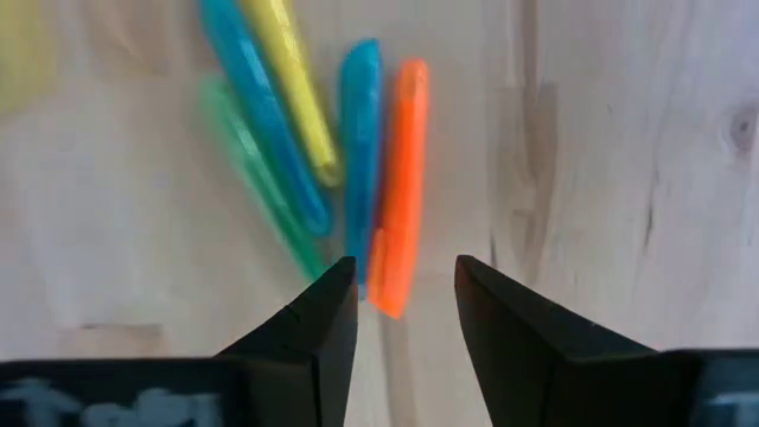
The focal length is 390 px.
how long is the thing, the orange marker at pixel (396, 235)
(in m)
0.088m.

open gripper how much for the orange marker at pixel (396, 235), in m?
0.013m.

